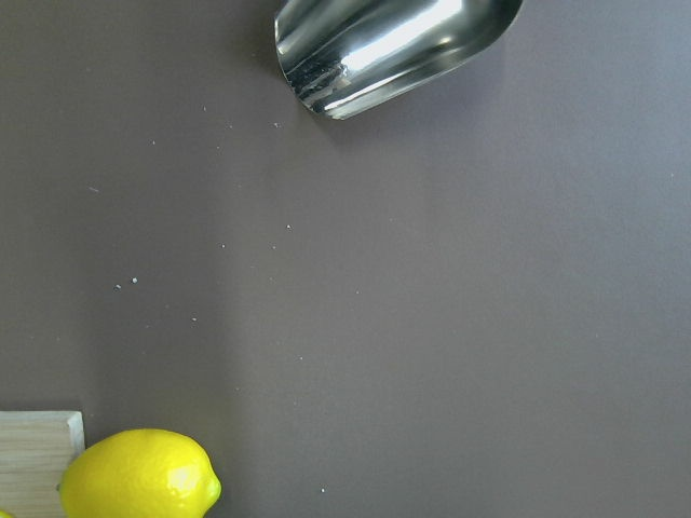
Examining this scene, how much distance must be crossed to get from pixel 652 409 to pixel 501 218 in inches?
6.94

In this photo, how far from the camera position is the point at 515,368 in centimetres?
34.0

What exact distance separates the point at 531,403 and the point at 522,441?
2.9 centimetres

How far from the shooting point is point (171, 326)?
0.324 metres

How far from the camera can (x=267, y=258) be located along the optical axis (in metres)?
0.322

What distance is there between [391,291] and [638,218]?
6.76 inches

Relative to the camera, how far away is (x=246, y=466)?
339 millimetres

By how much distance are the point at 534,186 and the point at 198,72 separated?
0.224m

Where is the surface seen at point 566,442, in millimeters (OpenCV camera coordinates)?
(154, 130, 349)

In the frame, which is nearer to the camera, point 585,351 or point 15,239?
point 15,239

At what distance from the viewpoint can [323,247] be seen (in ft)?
1.059

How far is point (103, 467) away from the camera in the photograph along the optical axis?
0.285m

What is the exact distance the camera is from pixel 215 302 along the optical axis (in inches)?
12.73

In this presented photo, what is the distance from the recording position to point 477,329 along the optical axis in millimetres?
335

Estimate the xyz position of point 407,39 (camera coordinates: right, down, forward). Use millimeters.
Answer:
(34, -123, 282)

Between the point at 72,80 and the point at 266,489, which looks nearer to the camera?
the point at 72,80

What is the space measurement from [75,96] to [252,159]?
11.2 centimetres

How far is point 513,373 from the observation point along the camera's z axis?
34.1cm

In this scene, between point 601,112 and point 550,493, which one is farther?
point 550,493

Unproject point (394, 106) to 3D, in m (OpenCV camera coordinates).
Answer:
(0.030, -0.095, 0.314)

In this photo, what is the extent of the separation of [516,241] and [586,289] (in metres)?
0.060

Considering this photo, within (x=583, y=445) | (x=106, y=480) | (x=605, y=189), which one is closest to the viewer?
(x=106, y=480)

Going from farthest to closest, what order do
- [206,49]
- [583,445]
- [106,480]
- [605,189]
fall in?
[583,445]
[605,189]
[206,49]
[106,480]
